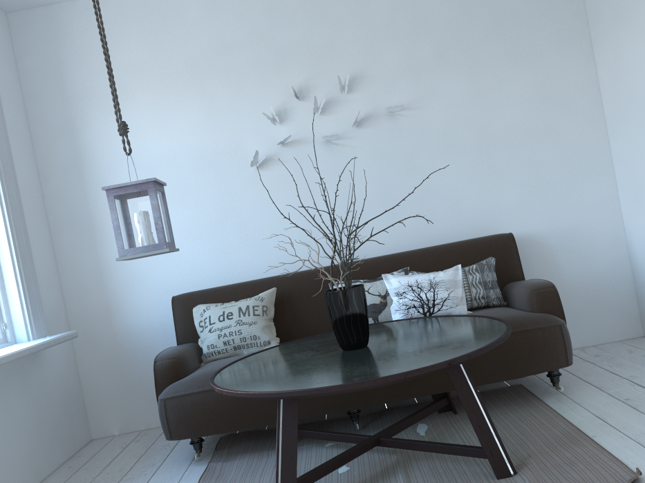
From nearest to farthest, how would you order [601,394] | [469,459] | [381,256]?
[469,459]
[601,394]
[381,256]

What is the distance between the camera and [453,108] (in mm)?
3959

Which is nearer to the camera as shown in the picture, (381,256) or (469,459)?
(469,459)

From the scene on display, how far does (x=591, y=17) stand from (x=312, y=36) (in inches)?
69.6

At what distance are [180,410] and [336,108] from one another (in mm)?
2092

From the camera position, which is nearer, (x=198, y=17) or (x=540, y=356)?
(x=540, y=356)

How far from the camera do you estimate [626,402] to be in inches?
110

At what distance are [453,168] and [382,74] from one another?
0.76 metres

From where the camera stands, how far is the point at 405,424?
9.15ft

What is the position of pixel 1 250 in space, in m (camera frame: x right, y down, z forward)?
(-1.75, 0.05, 3.37)

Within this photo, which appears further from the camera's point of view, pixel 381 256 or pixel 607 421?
pixel 381 256

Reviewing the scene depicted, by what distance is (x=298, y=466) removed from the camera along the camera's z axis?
2726 mm

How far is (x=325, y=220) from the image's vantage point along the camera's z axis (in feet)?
13.0

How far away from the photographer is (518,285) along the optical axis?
3432 mm

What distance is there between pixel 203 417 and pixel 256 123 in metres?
1.91

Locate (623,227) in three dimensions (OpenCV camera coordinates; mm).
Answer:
(1945, -89, 3940)

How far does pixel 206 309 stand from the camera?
360 cm

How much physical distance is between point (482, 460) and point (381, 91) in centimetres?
241

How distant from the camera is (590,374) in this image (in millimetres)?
3324

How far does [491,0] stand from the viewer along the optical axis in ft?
13.0

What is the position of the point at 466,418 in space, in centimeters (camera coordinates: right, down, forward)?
(71, 87, 298)

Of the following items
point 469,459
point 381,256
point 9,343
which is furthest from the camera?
point 381,256

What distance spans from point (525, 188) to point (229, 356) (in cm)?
215
